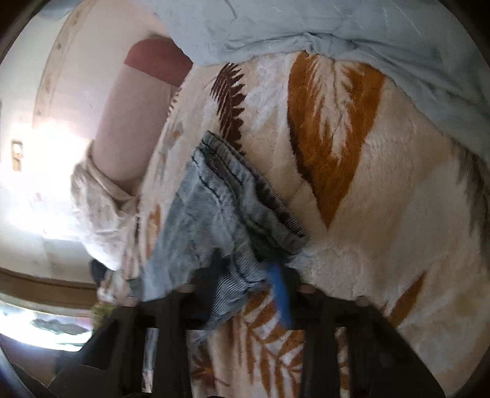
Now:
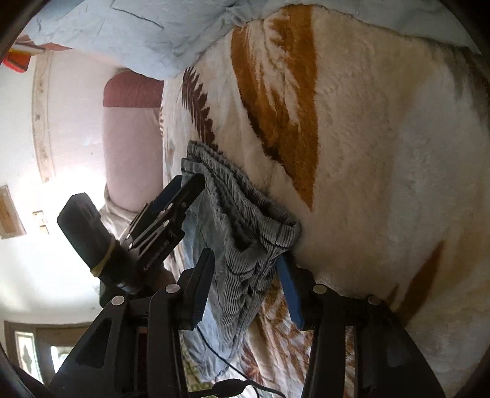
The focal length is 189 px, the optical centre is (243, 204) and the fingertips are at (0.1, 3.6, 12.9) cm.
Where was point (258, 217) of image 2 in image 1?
[273, 223]
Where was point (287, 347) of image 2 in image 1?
[260, 351]
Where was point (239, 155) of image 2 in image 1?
[266, 163]
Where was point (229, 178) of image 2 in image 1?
[248, 180]
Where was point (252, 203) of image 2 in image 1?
[269, 209]
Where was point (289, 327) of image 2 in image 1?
[268, 332]
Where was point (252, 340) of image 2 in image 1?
[217, 341]
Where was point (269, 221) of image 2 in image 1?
[283, 228]
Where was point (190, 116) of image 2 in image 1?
[216, 108]
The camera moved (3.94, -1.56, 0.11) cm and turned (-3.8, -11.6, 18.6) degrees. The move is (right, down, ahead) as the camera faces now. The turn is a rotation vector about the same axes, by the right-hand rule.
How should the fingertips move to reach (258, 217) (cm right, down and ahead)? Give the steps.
Same point in image 1: (273, 223)
Lens distortion: small
Without the rotation = (273, 223) rotated by (3.8, 11.6, -18.6) degrees = (316, 194)
Parallax in x = 316 − 258 = 58 px
Pixels from centre = 316 − 243 = 73 px
Depth = (focal length × move right − pixels from centre × move ahead) / parallax = (189 × 3.94 − 73 × 0.11) / 58 = (744.66 − 8.03) / 58 = 736.63 / 58 = 12.7 cm
Right of the camera = (x − centre x) × depth / focal length = (258 − 243) × 12.7 / 189 = 1.0 cm
Down from the camera = (y − centre y) × depth / focal length = (217 − 204) × 12.7 / 189 = 0.9 cm
Offset = (right, down, depth) − fingertips = (1.0, 0.9, 12.7) − (0.1, 3.6, 12.9) = (0.9, -2.7, -0.2) cm
Between the fingers? no
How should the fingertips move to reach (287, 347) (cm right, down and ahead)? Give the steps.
Same point in image 1: (260, 351)
Lens distortion: too large to triangulate
Depth by eye ≈ 11.6 cm
Right of the camera ≈ 3.5 cm
Down from the camera ≈ 11.5 cm
Offset = (right, down, depth) − fingertips = (3.5, 11.5, 11.6) − (0.1, 3.6, 12.9) = (3.4, 7.9, -1.3) cm
Between the fingers? no
